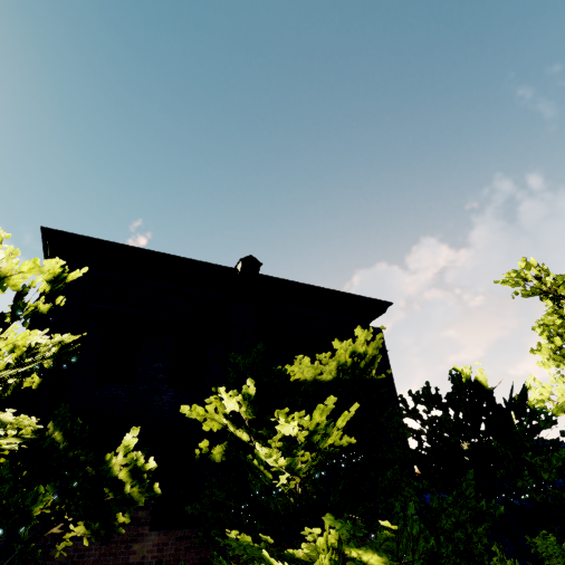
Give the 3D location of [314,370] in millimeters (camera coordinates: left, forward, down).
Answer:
(-564, 6544, 1575)

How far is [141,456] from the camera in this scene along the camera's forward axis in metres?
4.90

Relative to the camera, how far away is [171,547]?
777 cm

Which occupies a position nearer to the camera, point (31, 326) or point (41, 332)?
point (41, 332)

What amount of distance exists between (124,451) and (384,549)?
3.53 m

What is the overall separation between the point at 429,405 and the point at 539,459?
2.38 metres

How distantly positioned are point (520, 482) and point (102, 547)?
8.67 metres

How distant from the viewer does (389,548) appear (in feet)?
14.4

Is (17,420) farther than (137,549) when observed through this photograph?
No

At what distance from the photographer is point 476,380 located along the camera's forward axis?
914cm

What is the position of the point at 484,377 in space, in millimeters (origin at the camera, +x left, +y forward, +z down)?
(-4883, 8971, 2309)

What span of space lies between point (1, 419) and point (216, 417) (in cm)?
410

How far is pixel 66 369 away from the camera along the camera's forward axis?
335 inches

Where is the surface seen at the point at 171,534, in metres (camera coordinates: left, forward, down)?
(2.42, 7.88, 5.44)

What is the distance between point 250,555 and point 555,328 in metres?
15.3

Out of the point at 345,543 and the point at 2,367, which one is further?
the point at 2,367

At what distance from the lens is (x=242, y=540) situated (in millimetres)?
4824

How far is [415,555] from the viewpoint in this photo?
16.3ft

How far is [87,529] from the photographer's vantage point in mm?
4157

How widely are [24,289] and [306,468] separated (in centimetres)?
481

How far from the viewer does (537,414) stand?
7.72m

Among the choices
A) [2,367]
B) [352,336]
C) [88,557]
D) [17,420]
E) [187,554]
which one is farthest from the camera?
[352,336]

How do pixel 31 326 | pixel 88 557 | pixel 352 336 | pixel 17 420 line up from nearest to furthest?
pixel 17 420
pixel 88 557
pixel 31 326
pixel 352 336
